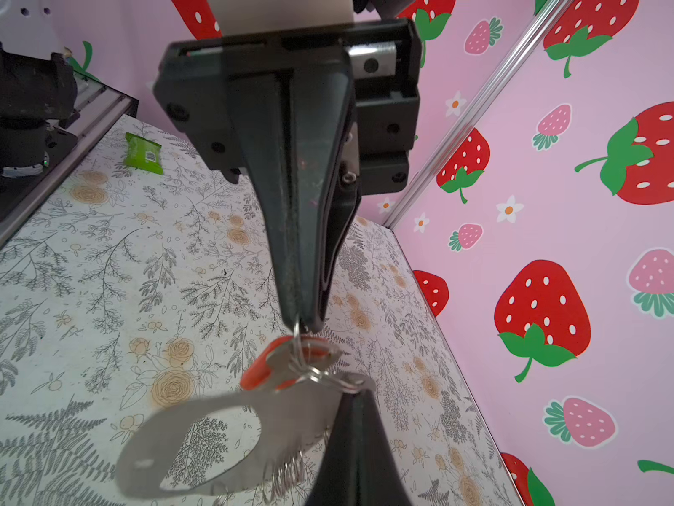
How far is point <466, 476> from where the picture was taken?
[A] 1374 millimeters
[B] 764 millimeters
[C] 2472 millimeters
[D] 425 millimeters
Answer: [D]
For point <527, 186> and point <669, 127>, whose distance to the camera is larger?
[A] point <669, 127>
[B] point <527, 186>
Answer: [B]
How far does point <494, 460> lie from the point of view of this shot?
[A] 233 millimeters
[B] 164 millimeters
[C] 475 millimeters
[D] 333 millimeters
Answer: [C]
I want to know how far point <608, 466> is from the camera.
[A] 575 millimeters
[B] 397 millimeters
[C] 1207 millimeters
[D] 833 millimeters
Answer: [B]
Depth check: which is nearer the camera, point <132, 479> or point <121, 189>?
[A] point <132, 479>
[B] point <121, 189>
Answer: [A]
